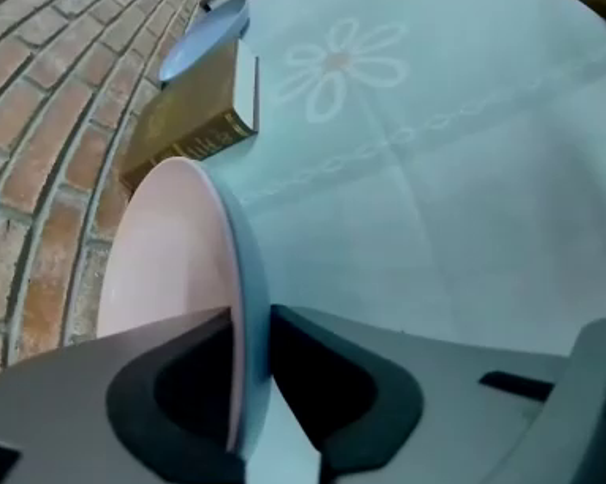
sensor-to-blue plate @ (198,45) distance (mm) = 412
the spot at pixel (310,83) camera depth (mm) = 231
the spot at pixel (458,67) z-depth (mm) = 163
